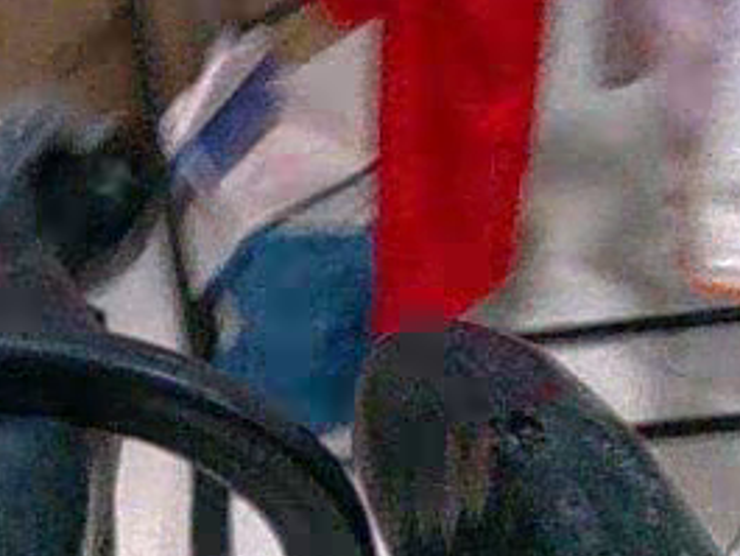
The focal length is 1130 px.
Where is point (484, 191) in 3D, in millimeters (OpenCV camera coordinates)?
(87, -69, 931)

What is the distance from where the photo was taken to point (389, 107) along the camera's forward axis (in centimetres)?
84.5

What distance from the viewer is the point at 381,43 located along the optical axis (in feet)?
2.67

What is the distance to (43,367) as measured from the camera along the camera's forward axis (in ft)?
0.23

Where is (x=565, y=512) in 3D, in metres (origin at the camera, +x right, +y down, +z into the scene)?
(0.011, 0.014, 0.071)

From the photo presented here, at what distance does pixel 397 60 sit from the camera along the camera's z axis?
821mm

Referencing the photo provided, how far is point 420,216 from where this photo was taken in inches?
35.41

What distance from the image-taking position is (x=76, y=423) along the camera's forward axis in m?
0.08

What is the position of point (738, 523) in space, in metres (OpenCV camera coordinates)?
(0.306, 0.209, 1.026)

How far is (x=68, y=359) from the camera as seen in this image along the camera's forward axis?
7.0cm

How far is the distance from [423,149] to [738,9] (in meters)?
0.28

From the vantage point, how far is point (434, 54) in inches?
32.78

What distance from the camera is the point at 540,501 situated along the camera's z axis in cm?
7.3
